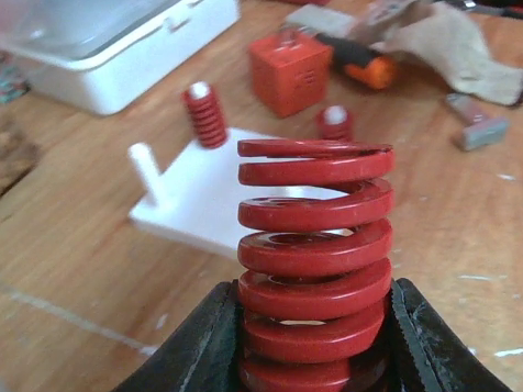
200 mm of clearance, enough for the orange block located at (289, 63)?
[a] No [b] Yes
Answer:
[b] Yes
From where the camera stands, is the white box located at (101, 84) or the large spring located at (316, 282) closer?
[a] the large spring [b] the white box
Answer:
[a] the large spring
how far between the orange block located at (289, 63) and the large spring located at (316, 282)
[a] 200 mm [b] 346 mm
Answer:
[b] 346 mm
